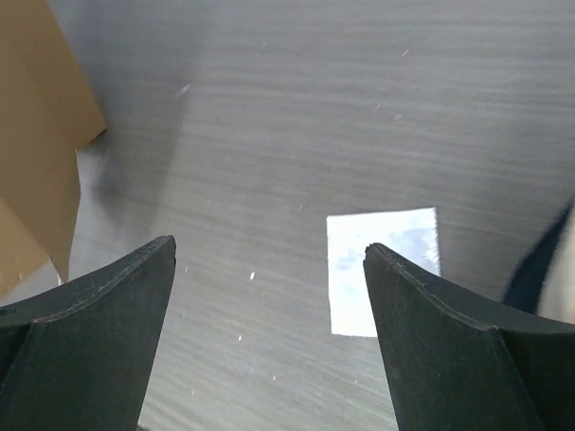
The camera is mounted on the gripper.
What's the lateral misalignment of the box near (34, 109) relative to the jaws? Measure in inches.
Something like 9.1in left.
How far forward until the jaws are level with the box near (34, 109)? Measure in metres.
Roughly 0.214m.
